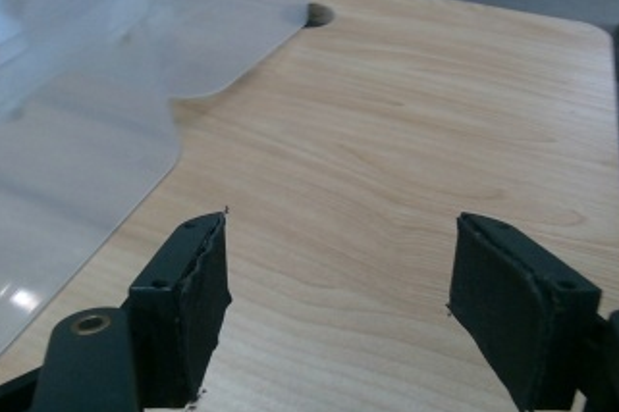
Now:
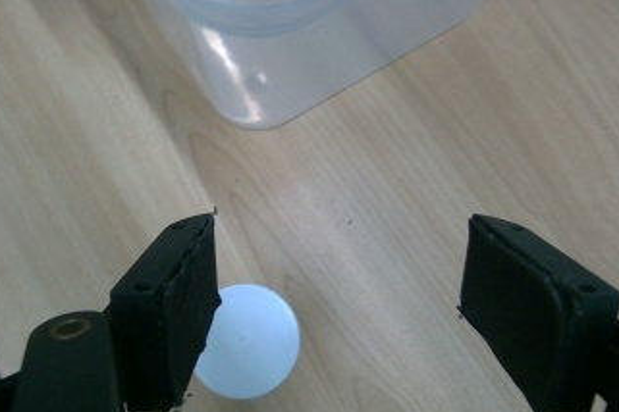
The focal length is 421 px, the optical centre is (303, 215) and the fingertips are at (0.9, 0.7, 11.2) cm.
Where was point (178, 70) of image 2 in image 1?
out of view
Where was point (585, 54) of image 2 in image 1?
[297, 138]
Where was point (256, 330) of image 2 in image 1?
out of view
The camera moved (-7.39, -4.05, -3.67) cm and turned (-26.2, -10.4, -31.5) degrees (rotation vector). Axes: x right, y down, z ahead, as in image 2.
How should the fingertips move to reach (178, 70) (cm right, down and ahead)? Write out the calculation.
Same point in image 1: out of view, so can't triangulate
Depth by eye ~ 22.5 cm
Right of the camera = (x - centre x) * depth / focal length = (178 - 303) * 22.5 / 421 = -6.7 cm
Down from the camera = (y - centre y) * depth / focal length = (70 - 215) * 22.5 / 421 = -7.7 cm
Offset = (right, down, depth) - fingertips = (-6.7, -7.7, 22.5) - (0.9, 0.7, 11.2) = (-7.6, -8.4, 11.3) cm
Between the fingers? no
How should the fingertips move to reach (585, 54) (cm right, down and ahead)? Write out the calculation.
Same point in image 1: (297, 138)
Lens distortion: small
Without the rotation = (297, 138) rotated by (26.2, 10.4, 31.5) degrees = (491, -56)
Parallax in y = -56 - 54 = -110 px
Pixels from centre = -56 - 215 = -271 px
Depth = (focal length * move down - pixels from centre * move ahead) / parallax = (421 * (-4.05) - (-271) * (-3.67)) / (-110) = (-1705.05 - 994.57) / (-110) = -2699.62 / (-110) = 24.5 cm
Right of the camera ~ 16.6 cm
Down from the camera ~ -9.5 cm
Offset = (right, down, depth) - fingertips = (16.6, -9.5, 24.5) - (0.9, 0.7, 11.2) = (15.7, -10.2, 13.3) cm
Between the fingers? no
